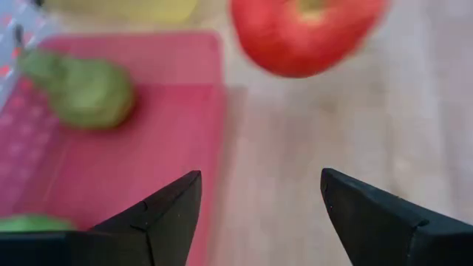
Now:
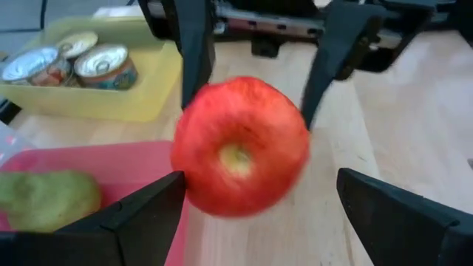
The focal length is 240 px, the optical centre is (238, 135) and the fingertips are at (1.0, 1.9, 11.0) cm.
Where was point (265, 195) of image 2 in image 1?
[332, 51]
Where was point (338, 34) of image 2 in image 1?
out of view
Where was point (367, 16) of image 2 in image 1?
out of view
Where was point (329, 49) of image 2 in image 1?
out of view
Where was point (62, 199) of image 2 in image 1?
[98, 87]
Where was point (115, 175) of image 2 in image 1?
[152, 71]
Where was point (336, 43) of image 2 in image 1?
out of view
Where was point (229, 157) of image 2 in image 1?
[302, 4]
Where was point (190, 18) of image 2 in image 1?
out of view
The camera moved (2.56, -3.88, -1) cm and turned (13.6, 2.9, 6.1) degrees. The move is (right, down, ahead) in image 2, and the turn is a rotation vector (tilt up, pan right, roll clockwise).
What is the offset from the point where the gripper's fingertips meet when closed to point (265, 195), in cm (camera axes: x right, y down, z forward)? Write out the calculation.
In image 1: (332, 51)
Lens distortion: small
Corrected for the turn = (332, 51) rotated by (-13.6, -2.9, -6.1) degrees = (308, 104)
Shift in y = 104 - 195 = -91 px
Pixels from centre = 104 - 135 = -31 px
Depth = (focal length * move down - pixels from centre * move ahead) / shift = (240 * (-3.88) - (-31) * (-1)) / (-91) = (-931.2 - 31) / (-91) = -962.2 / (-91) = 10.6 cm
Right of the camera = (x - centre x) * depth / focal length = (265 - 238) * 10.6 / 240 = 1.2 cm
Down from the camera = (y - centre y) * depth / focal length = (195 - 135) * 10.6 / 240 = 2.6 cm
Offset = (right, down, depth) - fingertips = (1.2, 2.6, 10.6) - (1.0, 1.9, 11.0) = (0.2, 0.7, -0.4) cm
Between the fingers? yes
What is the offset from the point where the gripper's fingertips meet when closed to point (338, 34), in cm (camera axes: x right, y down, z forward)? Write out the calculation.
In image 1: out of view, so can't triangulate
Depth ≈ 12.6 cm
Right of the camera = (x - centre x) * depth / focal length = (338 - 238) * 12.6 / 240 = 5.2 cm
Down from the camera = (y - centre y) * depth / focal length = (34 - 135) * 12.6 / 240 = -5.3 cm
Offset = (right, down, depth) - fingertips = (5.2, -5.3, 12.6) - (1.0, 1.9, 11.0) = (4.2, -7.2, 1.6) cm
Between the fingers? no
